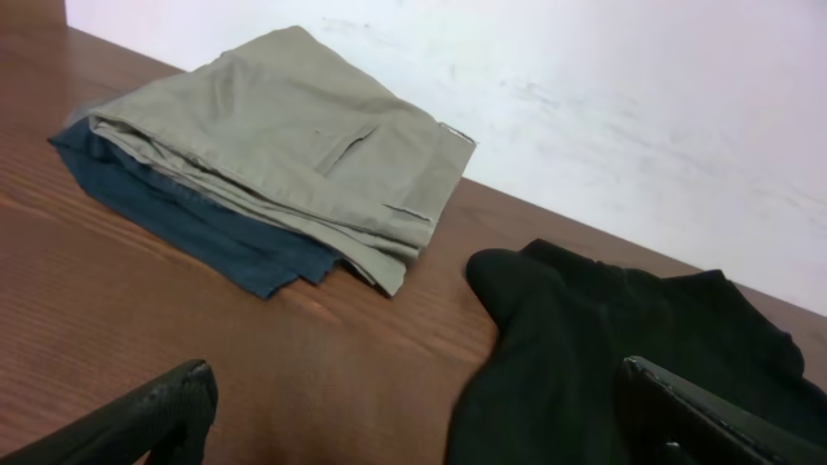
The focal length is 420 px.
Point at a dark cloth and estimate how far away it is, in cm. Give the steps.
Pixel: (260, 253)
Endpoints: (49, 141), (312, 282)
Span in pixels = √((312 − 49)² + (282 − 141)²) = 298 px
Actual span ≈ 22.2 cm
Depth = focal length × actual span / span in pixels = 420 × 22.2 / 298 = 31.3 cm
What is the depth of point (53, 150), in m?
0.35
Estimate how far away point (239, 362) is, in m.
0.26
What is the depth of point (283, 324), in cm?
28.9
